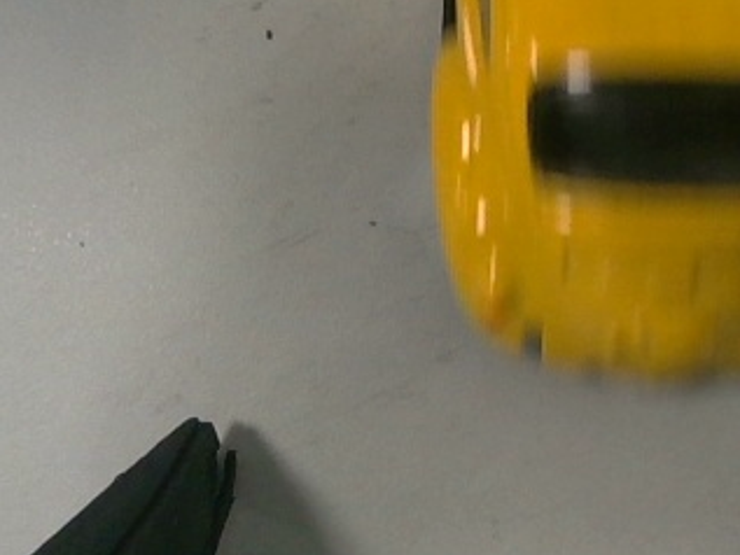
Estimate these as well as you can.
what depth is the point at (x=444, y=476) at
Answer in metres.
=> Looks like 0.107 metres.
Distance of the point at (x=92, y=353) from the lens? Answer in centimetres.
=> The camera is 11.3 centimetres from the point at (x=92, y=353).
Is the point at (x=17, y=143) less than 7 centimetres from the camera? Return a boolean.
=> false
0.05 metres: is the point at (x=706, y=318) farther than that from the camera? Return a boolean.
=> true
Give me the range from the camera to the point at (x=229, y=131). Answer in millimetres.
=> About 112 millimetres from the camera.
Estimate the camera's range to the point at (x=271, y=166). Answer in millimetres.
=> Approximately 111 millimetres.
